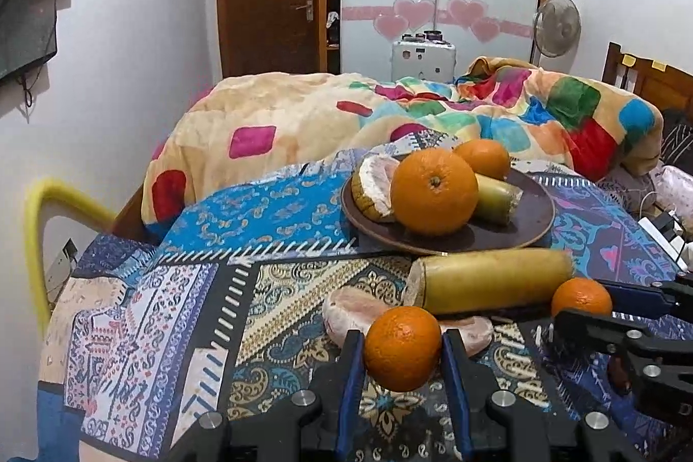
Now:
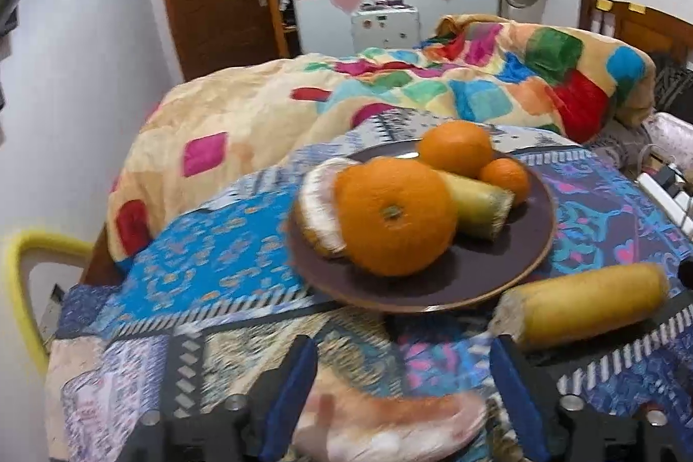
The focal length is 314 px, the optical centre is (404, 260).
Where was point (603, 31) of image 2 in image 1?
[625, 86]
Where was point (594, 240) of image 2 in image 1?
[584, 242]
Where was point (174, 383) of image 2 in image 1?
[222, 298]
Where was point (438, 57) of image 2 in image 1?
[469, 94]
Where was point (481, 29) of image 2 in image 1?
[511, 73]
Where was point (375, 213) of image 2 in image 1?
[424, 179]
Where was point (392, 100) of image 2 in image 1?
[427, 124]
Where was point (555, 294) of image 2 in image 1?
[547, 253]
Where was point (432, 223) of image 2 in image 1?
[463, 195]
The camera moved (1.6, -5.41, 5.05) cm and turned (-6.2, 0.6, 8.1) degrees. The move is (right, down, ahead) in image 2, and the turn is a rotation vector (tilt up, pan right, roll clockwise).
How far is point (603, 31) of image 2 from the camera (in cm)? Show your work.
Match in image 1: (625, 86)
Lens distortion: too large to triangulate
Estimated depth ≈ 99.4 cm
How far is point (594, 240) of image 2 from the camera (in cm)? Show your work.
Match in image 1: (584, 242)
Lens distortion: too large to triangulate
Estimated depth ≈ 20.7 cm
